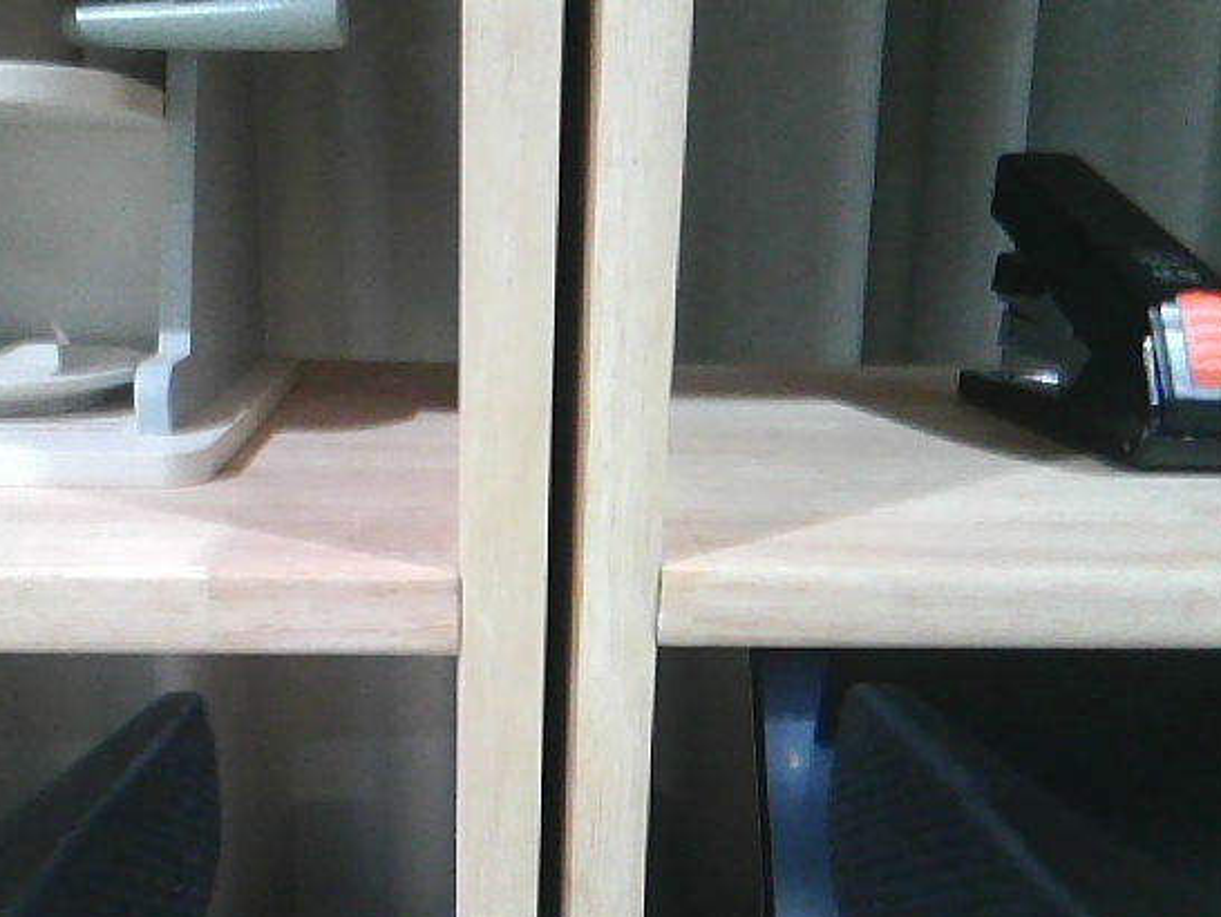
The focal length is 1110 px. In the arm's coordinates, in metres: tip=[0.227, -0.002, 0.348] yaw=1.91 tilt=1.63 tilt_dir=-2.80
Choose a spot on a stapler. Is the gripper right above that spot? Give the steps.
Stapler: pixel (1125, 314)
Spot straight below the gripper: (527, 910)
Gap right in the picture ≈ 0.192 m
Gap up in the picture ≈ 0.242 m
Picture right, in the arm's axes = (cos(yaw), sin(yaw)) = (cos(1.91), sin(1.91)) = (-0.333, 0.943)
Picture up, in the arm's axes = (-sin(yaw), cos(yaw)) = (-0.943, -0.333)
Move = gap right × picture right + gap up × picture up = 0.192 × (-0.333, 0.943) + 0.242 × (-0.943, -0.333) = (-0.292, 0.100) m
Target = tip + move = (0.227, -0.002) + (-0.292, 0.100) = (-0.065, 0.098) m
Length of the move = √((-0.292)² + 0.100²) = 0.309 m
Lined up (within 0.02 m)? 0.309 ≥ 0.02, so no
